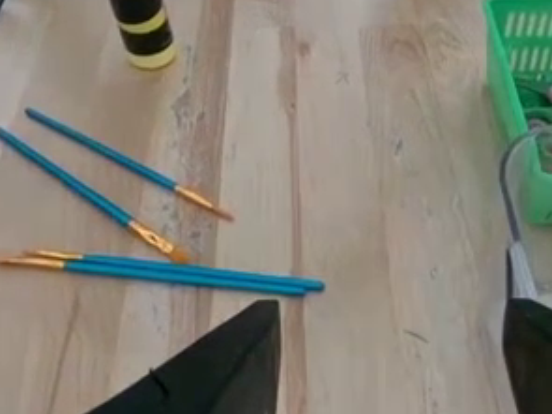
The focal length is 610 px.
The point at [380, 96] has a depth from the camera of 16 inches.
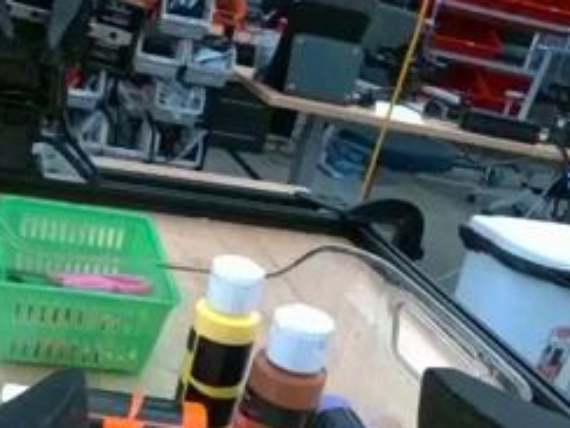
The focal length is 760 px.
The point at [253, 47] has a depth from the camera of 107 inches.
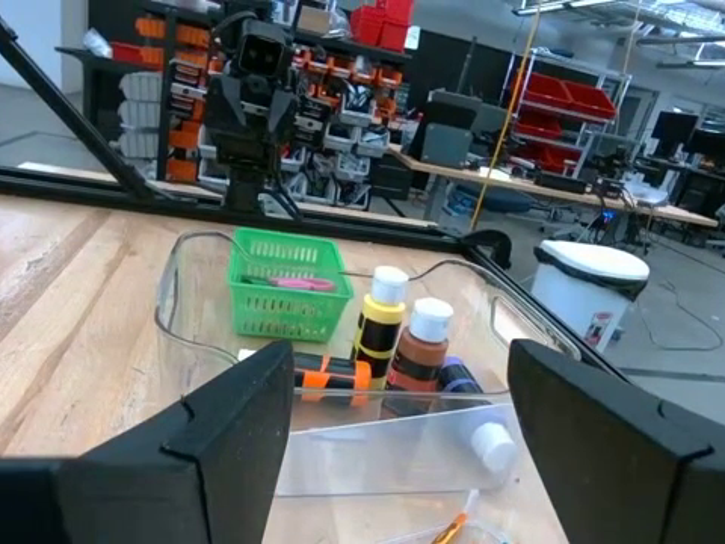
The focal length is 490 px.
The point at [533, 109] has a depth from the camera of 202 inches.
